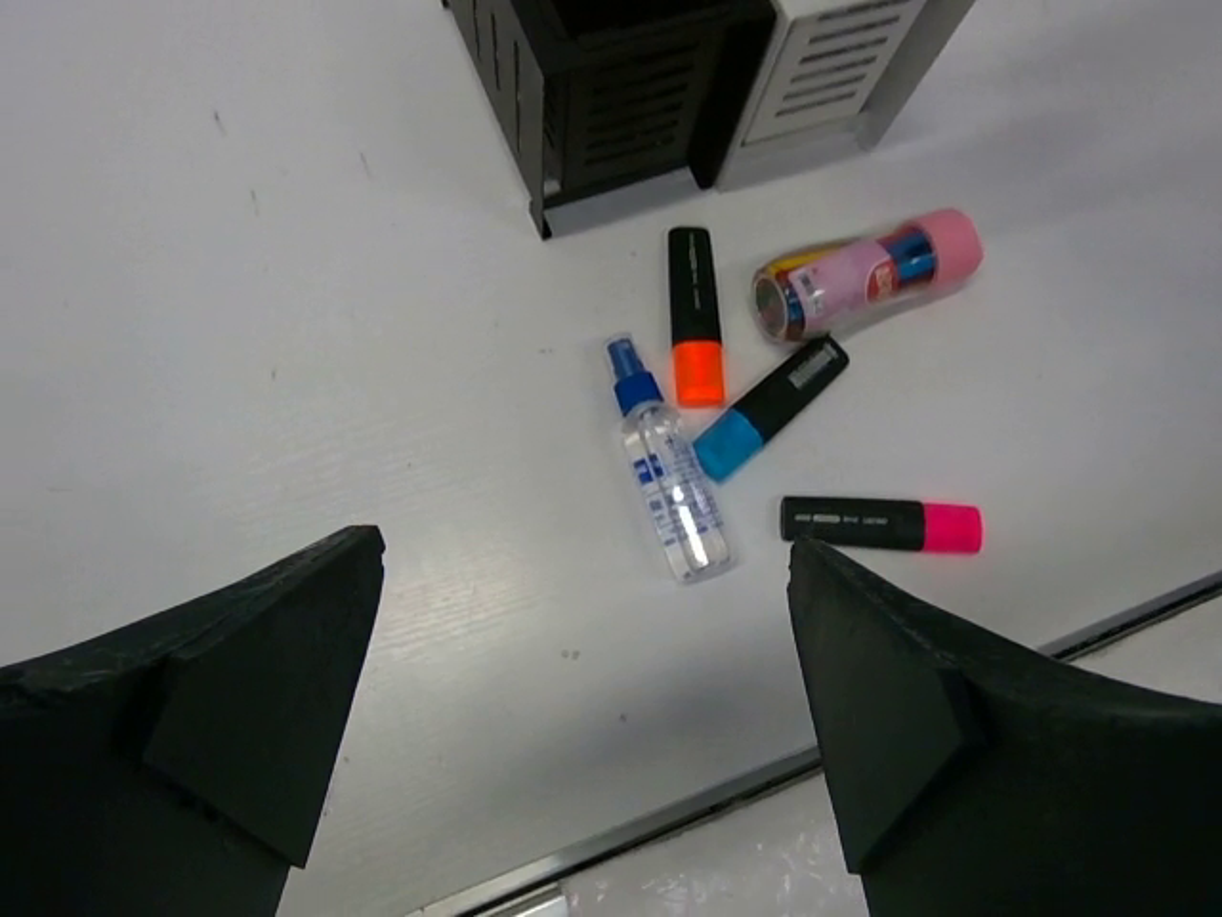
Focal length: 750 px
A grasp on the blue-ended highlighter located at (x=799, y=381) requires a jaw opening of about 0.026 m.
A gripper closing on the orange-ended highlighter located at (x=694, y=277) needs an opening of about 0.026 m.
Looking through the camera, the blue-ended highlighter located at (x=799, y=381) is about 0.401 m away.
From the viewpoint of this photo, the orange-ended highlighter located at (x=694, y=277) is 0.410 m away.
